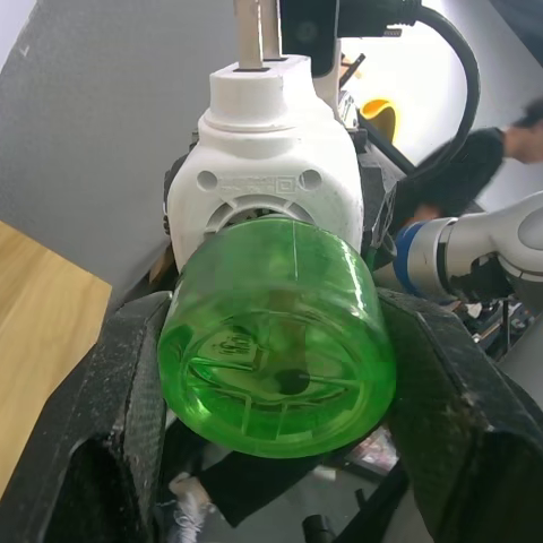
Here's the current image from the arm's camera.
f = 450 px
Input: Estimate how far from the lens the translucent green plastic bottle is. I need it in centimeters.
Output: The translucent green plastic bottle has a depth from the camera of 8.4 cm.
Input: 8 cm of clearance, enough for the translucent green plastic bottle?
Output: Yes
